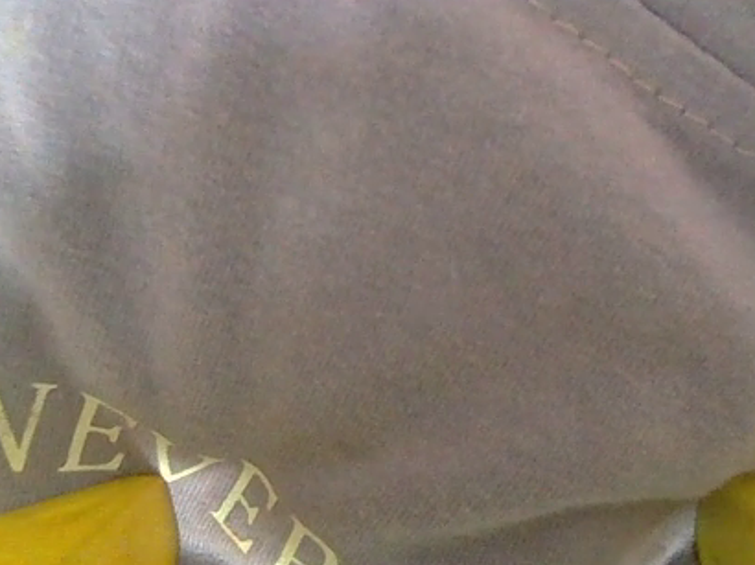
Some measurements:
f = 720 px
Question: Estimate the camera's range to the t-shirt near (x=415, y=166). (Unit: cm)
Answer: The t-shirt near (x=415, y=166) lies at roughly 7.9 cm from the camera.

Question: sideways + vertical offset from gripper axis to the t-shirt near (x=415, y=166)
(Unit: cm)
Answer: To line the gripper up with the t-shirt near (x=415, y=166) in its own frame, it should move 0.2 cm to the left and 4.5 cm up.

